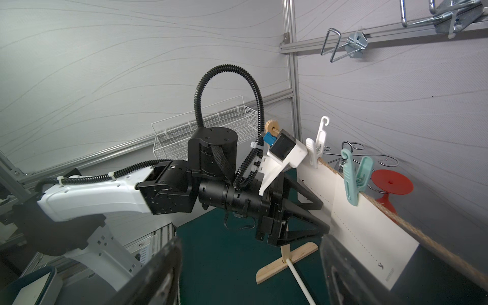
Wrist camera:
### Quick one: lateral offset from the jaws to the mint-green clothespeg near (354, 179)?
right by 11.5 centimeters

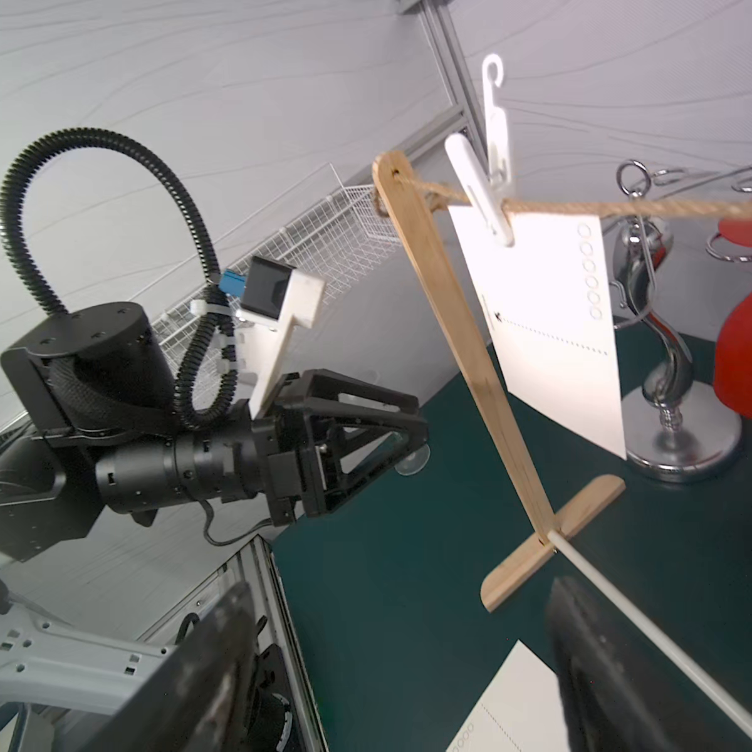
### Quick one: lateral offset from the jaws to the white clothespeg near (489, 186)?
right by 4.4 centimeters

